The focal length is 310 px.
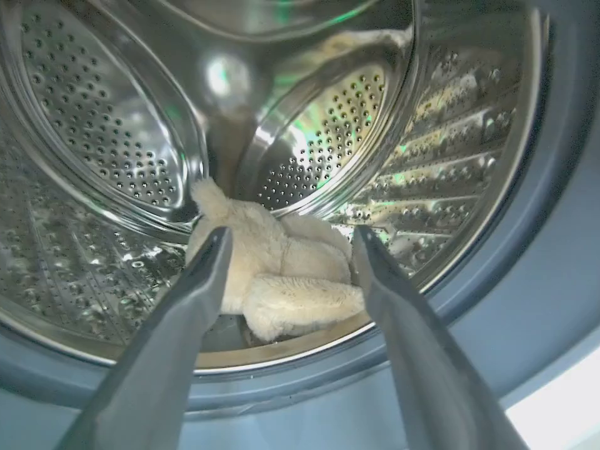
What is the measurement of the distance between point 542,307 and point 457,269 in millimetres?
54

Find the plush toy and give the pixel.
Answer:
(276, 275)

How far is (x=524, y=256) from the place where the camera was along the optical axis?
172mm

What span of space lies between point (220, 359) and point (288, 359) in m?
0.051

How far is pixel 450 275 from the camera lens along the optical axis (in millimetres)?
211

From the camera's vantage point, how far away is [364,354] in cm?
22.7

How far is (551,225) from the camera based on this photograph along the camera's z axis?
0.158m

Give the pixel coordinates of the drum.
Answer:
(89,125)

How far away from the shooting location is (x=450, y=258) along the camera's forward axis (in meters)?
0.213

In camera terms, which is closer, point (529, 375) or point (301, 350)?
point (529, 375)

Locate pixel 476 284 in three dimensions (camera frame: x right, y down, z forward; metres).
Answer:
(0.114, 0.038, 0.198)

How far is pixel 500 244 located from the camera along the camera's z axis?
18.6 centimetres

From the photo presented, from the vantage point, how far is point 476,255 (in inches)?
7.80

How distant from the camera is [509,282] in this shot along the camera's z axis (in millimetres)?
177

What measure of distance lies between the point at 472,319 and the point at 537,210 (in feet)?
0.245

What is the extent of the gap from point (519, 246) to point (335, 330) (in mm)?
139

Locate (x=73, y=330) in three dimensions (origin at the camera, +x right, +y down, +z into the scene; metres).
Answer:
(-0.142, 0.067, 0.189)
